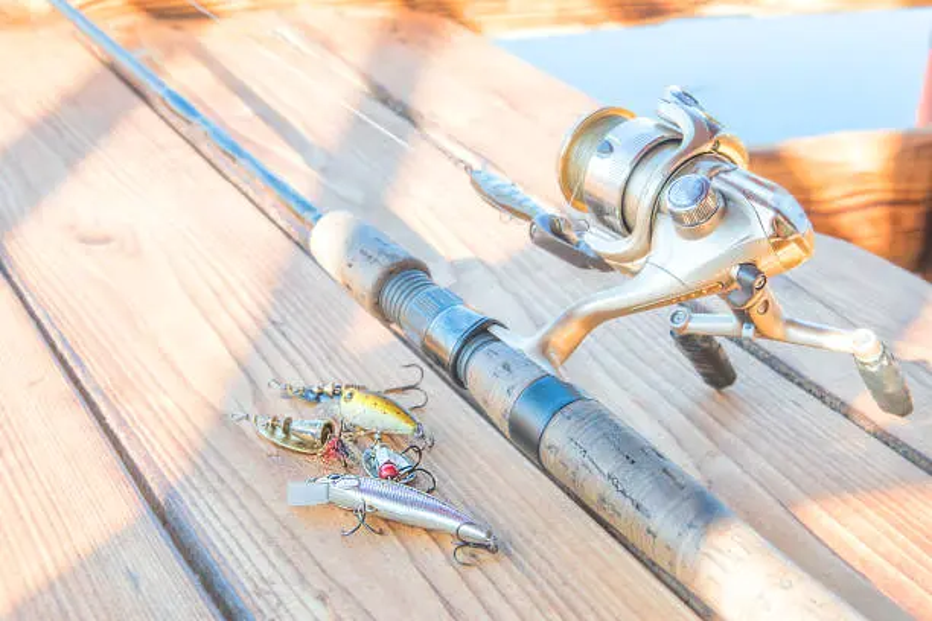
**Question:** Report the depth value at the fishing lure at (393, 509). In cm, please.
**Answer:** The scene depth at the fishing lure at (393, 509) is 65.8 centimetres.

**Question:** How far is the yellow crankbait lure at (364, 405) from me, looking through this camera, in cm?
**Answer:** The yellow crankbait lure at (364, 405) sits 70.5 centimetres from the camera.

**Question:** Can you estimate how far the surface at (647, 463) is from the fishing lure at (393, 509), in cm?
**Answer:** The 3D distance between the fishing lure at (393, 509) and the surface at (647, 463) comes to 9.1 centimetres.

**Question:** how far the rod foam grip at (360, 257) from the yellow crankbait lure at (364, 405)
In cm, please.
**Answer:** Measured point to point, the rod foam grip at (360, 257) and the yellow crankbait lure at (364, 405) are 7.5 centimetres apart.

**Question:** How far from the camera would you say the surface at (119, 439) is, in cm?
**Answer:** Seen from the camera, the surface at (119, 439) lies at a depth of 71.1 centimetres.

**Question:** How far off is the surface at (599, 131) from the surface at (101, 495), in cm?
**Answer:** Measured point to point, the surface at (101, 495) and the surface at (599, 131) are 22.0 centimetres apart.

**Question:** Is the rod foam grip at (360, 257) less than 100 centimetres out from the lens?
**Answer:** Yes

